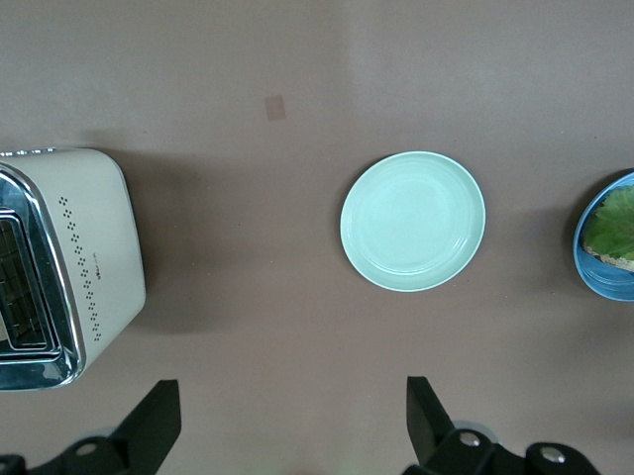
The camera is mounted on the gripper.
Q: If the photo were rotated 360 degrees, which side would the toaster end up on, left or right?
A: left
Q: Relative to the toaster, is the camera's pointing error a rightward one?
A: yes
